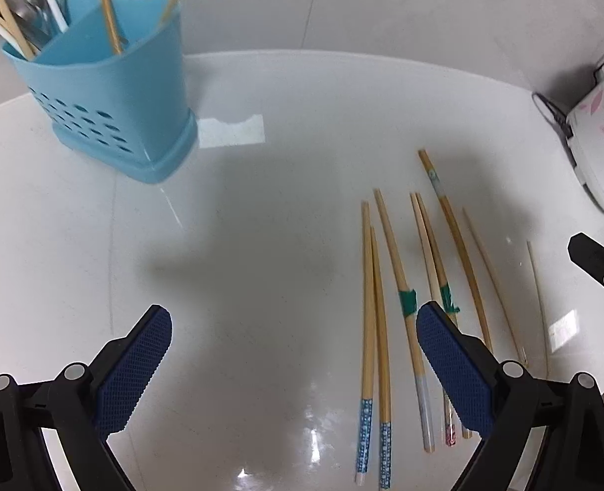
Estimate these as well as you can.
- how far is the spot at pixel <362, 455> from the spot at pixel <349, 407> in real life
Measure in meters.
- 0.044 meters
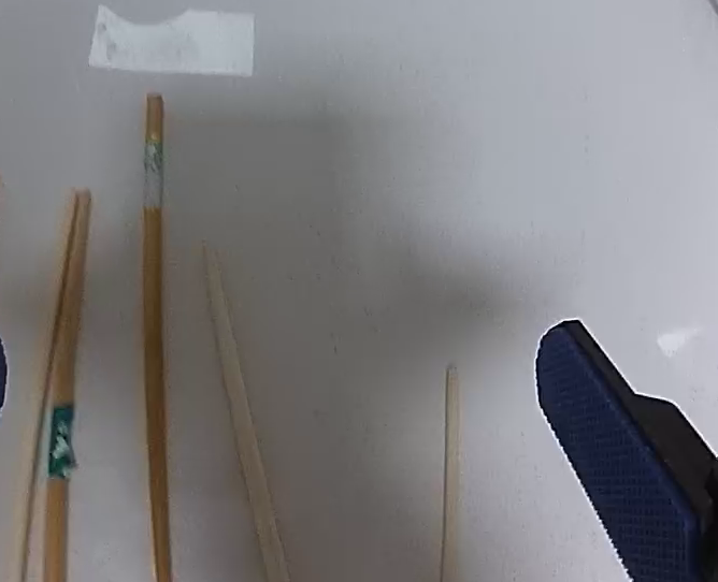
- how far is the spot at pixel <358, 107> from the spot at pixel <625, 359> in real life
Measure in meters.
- 0.168 meters
